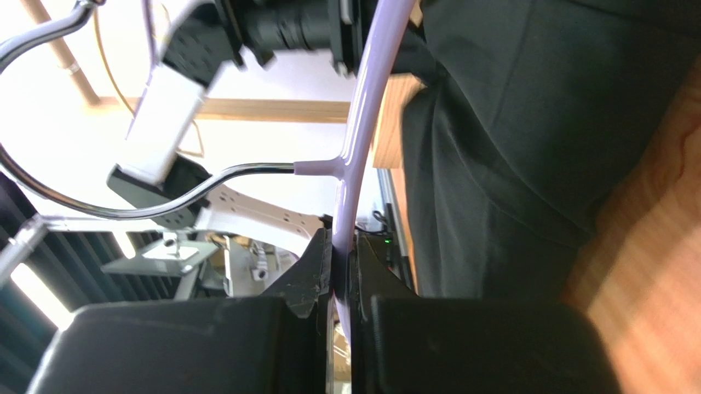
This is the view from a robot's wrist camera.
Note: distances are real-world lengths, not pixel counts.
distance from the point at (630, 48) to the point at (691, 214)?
roughly 2.6 in
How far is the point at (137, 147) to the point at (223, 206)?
roughly 5.6 in
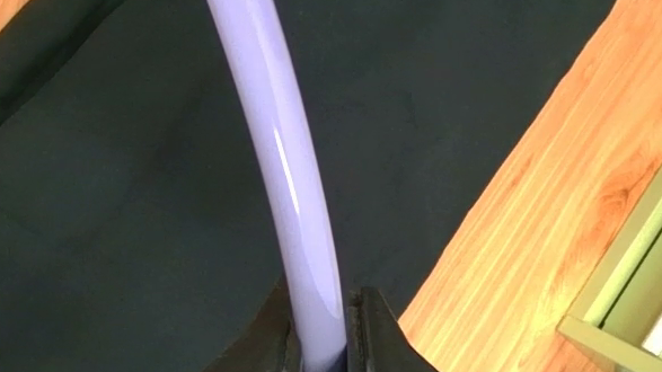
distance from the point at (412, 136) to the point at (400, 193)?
roughly 1.2 in
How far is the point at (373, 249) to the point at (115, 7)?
roughly 7.0 in
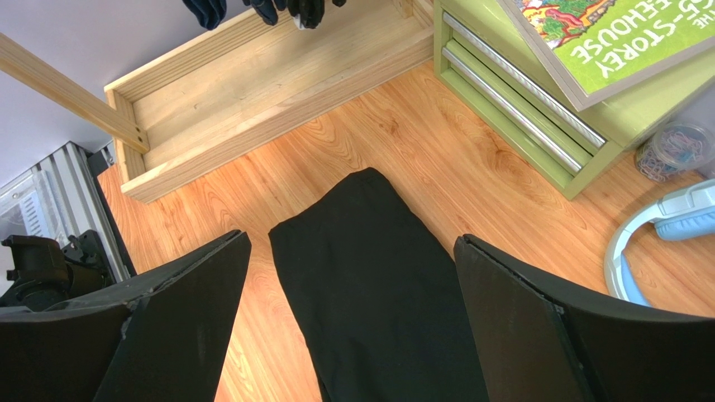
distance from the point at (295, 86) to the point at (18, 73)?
roughly 14.3 in
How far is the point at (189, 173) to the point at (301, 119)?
roughly 8.0 in
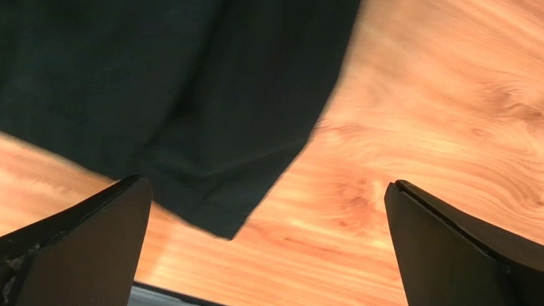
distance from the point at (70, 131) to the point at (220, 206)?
roughly 3.4 in
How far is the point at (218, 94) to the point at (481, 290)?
roughly 5.4 in
